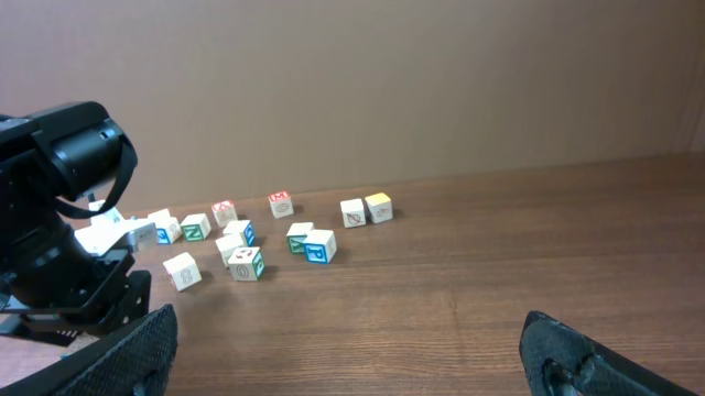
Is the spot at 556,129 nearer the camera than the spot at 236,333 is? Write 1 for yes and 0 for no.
0
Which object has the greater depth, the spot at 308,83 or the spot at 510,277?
The spot at 308,83.
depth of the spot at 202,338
I'd say 35.3 cm.
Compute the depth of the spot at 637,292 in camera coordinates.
It's about 33.2 cm away.
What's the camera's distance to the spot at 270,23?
Approximately 52.7 cm.
